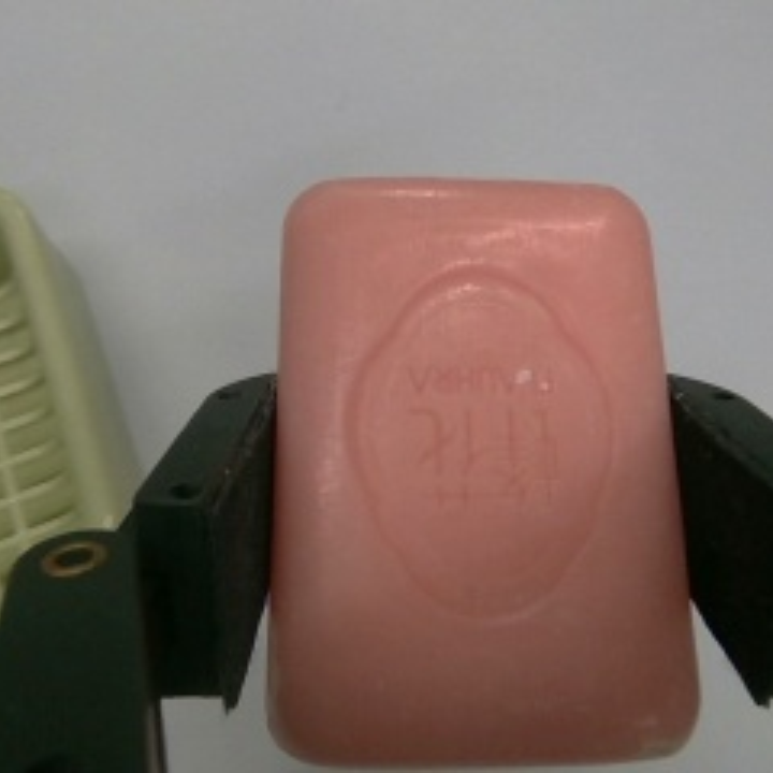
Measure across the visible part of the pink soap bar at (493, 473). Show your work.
Actual span ≈ 4.9 cm
Opposite edges: (278, 473), (674, 473)
Span in pixels = 674 - 278 = 396 px
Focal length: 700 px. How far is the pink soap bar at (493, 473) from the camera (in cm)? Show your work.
Depth = focal length * actual span / span in pixels = 700 * 4.9 / 396 = 8.7 cm
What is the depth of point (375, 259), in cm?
8.9
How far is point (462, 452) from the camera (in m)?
0.08
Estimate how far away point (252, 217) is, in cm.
22.0
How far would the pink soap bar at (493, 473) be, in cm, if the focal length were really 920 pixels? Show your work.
Depth = focal length * actual span / span in pixels = 920 * 4.9 / 396 = 11.4 cm
